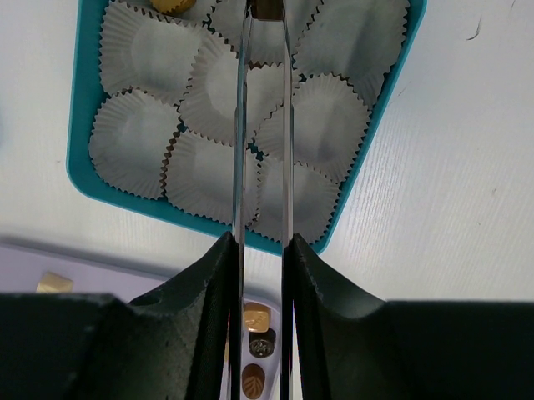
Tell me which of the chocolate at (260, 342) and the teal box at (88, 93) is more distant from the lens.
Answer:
The chocolate
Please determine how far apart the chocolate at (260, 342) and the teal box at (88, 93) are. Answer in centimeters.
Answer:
25 cm
